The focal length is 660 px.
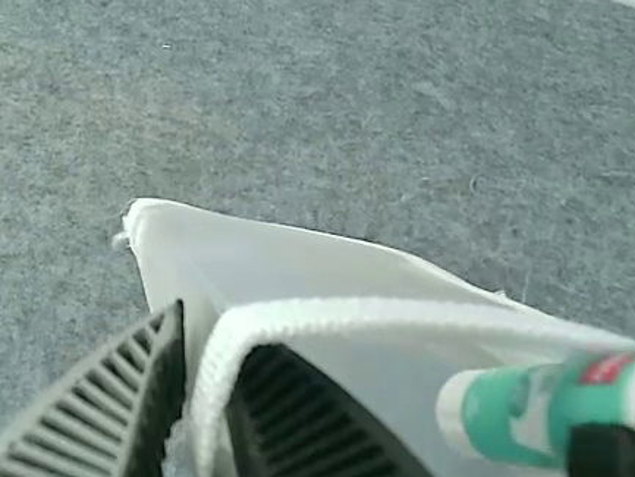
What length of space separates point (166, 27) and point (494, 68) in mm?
248

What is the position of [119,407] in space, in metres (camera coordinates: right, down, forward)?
(-0.031, 0.026, 0.100)

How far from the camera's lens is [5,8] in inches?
18.02

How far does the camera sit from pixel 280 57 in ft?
1.593

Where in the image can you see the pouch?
(346, 278)

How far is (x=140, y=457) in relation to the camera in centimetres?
9.5

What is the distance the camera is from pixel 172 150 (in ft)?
1.388

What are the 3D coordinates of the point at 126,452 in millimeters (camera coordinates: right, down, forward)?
(-27, 30, 92)

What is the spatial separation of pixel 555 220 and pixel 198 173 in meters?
0.239

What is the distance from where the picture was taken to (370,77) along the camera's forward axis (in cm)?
49.3

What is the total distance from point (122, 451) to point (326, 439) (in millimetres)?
29

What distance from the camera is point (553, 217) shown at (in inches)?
18.15

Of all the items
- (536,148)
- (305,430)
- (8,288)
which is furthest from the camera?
(536,148)

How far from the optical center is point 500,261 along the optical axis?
0.438 m

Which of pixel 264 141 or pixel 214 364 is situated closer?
pixel 214 364

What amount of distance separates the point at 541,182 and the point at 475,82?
9.3 centimetres

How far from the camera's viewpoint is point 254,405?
0.106 metres

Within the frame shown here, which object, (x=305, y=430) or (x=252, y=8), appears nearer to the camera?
(x=305, y=430)
